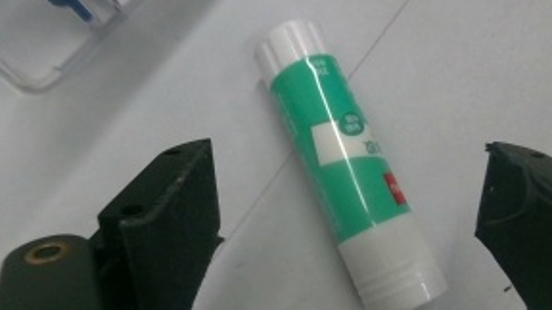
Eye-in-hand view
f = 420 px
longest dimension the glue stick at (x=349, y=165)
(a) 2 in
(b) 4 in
b
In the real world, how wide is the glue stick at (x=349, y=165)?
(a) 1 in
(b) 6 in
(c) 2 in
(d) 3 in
a
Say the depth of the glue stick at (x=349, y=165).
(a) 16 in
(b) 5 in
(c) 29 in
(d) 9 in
b
